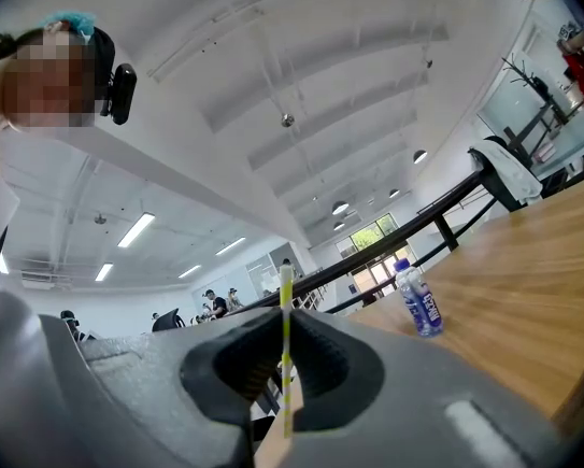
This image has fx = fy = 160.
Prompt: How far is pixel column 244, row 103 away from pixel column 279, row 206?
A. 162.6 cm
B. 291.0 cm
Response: B

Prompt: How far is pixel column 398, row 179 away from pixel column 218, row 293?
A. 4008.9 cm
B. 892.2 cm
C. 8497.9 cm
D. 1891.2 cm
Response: B

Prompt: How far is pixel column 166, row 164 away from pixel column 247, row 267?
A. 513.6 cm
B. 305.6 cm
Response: A

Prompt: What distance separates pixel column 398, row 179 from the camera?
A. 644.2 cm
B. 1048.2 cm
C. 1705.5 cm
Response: A

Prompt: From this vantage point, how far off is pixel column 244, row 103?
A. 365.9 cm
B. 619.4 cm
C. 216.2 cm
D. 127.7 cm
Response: C

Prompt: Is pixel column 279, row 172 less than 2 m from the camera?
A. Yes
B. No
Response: B

